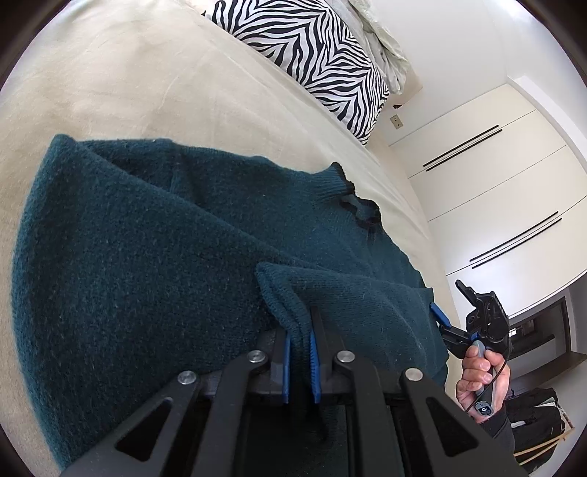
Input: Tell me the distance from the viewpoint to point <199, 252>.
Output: 0.089 meters
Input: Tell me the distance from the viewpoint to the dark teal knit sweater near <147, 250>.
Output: 0.071 meters
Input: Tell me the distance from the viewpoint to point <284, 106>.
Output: 0.243 meters
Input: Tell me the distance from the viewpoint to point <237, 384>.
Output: 0.061 meters
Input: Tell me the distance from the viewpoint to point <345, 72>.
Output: 0.466 meters
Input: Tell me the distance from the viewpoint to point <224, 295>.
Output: 0.094 meters
